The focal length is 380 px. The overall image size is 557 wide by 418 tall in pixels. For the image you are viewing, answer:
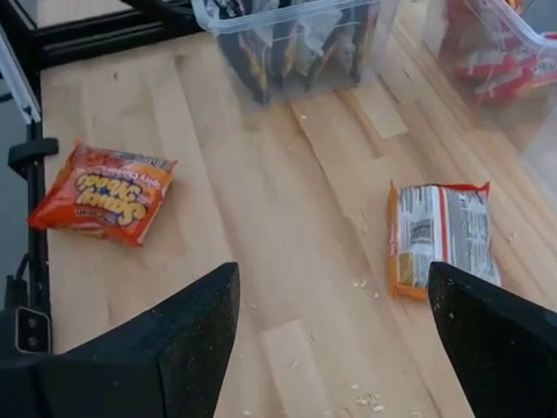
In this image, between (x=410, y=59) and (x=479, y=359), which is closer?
(x=479, y=359)

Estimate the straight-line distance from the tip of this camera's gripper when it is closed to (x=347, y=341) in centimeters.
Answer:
29.5

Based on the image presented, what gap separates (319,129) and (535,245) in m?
0.301

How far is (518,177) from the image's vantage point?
460 mm

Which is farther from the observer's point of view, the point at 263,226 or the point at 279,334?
the point at 263,226

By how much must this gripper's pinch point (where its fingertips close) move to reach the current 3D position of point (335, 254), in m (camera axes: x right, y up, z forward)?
(0.048, -0.033, 0.315)

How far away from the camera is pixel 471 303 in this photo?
0.081 meters

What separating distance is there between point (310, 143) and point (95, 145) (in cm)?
28.9

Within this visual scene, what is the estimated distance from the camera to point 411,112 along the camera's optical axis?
0.523m

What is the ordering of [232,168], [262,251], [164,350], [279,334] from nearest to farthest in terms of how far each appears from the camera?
1. [164,350]
2. [279,334]
3. [262,251]
4. [232,168]

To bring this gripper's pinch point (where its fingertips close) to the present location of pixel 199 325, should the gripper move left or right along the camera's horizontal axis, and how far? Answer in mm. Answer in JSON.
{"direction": "left", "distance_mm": 33}

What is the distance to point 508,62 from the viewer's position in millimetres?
422

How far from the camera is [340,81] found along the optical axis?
538 mm

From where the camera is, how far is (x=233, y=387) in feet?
1.187

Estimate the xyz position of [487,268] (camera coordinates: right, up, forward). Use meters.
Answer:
(0.212, -0.060, 0.366)

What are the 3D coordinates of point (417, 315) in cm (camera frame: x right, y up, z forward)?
(14.5, -11.1, 38.3)

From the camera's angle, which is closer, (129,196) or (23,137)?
(129,196)

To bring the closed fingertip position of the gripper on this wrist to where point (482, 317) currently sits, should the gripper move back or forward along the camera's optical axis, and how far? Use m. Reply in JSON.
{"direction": "back", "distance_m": 0.031}

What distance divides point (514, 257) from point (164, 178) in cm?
41.3

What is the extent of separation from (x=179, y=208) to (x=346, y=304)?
228 millimetres

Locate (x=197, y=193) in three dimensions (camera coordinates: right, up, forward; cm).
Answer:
(-9.9, 1.9, 47.6)

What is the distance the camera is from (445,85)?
1.794 ft

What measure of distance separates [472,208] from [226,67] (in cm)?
34.3

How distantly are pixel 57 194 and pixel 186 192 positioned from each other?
13.8cm

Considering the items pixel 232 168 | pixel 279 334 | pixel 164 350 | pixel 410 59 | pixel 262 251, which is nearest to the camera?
pixel 164 350

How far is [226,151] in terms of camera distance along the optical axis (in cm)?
50.6

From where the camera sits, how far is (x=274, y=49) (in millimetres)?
468
